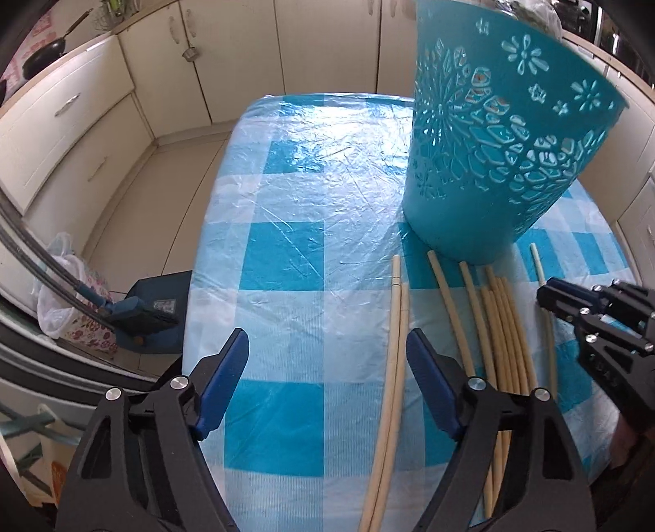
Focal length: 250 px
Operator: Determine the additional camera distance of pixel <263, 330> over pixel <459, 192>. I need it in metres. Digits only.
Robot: 0.025
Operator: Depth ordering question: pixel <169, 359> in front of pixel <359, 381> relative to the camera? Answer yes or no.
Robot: no
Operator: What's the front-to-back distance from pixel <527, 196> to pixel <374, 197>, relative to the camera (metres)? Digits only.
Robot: 0.103
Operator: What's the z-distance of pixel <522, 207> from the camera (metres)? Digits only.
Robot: 0.100
